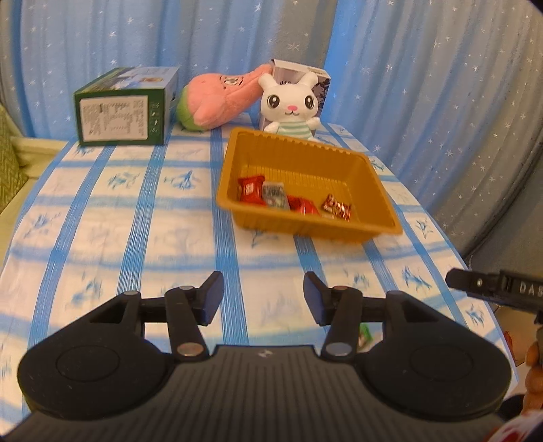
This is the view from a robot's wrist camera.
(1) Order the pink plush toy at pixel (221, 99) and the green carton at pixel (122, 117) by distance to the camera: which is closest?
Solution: The green carton
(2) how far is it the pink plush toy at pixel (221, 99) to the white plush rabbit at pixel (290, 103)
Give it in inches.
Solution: 6.0 in
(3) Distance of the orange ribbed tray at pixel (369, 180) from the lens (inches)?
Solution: 17.0 in
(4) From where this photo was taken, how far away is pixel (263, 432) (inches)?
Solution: 1.4 in
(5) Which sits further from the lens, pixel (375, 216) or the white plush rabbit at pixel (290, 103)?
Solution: The white plush rabbit at pixel (290, 103)
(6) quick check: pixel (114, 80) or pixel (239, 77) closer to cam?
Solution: Pixel (114, 80)
